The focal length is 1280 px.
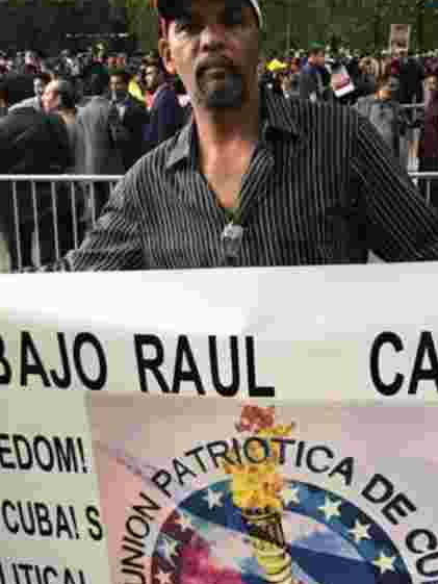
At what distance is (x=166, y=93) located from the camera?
13.2 meters

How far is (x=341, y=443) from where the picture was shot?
2.72 meters

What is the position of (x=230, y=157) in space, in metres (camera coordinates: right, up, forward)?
(0.03, 0.31, 3.07)

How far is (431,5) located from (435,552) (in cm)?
4713

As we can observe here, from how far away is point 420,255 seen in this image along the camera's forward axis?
3056 mm

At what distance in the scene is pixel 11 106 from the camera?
11.2 meters

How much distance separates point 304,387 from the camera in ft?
8.85

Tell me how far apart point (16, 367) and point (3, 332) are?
0.08 m

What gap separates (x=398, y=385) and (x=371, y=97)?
45.6ft

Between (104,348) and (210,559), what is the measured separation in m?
0.54

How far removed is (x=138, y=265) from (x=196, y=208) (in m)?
0.24

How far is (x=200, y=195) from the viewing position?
3.09 meters

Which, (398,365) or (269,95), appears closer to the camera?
(398,365)

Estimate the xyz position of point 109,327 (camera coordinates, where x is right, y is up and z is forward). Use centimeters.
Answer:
(-24, -8, 282)

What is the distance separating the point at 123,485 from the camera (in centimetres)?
292

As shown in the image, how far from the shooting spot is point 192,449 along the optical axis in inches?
111

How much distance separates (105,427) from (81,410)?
7cm

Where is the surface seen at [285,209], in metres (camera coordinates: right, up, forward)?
(0.16, 0.19, 3.02)

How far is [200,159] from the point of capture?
3133 mm
